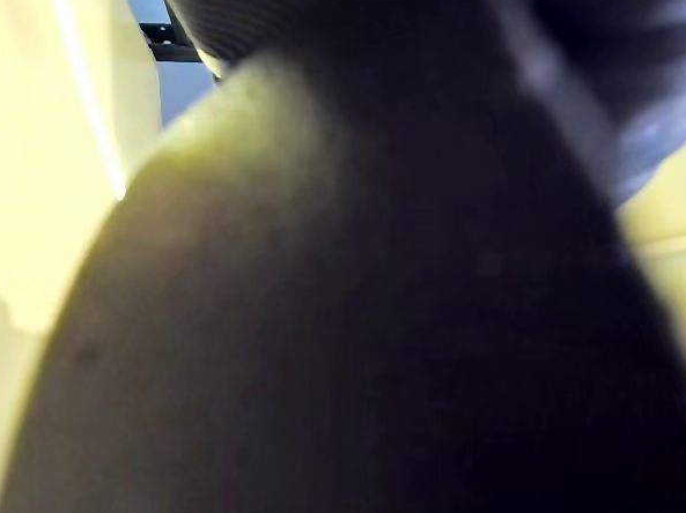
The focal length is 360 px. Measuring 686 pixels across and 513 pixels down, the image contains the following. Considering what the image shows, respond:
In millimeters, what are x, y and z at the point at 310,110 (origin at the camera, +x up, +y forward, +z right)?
(25, 63, -6)

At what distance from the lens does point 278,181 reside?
0.06 metres

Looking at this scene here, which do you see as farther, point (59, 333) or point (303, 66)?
point (59, 333)

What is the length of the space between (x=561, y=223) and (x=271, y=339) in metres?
0.04

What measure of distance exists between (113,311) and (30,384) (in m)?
0.05

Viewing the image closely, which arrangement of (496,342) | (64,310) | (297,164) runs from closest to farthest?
1. (496,342)
2. (297,164)
3. (64,310)

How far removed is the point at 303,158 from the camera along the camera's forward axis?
0.06m

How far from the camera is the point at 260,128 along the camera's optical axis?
6.6 centimetres

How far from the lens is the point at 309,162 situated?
0.06m

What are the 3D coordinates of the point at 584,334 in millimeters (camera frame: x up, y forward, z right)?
(-9, 42, 29)

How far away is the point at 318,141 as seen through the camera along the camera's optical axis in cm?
6.3

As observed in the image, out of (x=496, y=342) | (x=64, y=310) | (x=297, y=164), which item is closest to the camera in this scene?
(x=496, y=342)

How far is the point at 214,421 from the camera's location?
0.164ft

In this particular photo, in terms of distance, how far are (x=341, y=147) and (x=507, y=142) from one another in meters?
0.03

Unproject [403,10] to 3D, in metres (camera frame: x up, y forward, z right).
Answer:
(0.039, 0.059, 0.010)

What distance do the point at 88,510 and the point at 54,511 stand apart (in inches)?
0.62

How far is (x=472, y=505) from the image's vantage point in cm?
3.7

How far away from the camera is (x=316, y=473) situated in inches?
1.67

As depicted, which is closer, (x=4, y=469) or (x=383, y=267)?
(x=383, y=267)

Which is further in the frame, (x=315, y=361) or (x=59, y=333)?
(x=59, y=333)

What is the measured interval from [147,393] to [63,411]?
0.122ft

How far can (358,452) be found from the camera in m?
0.04
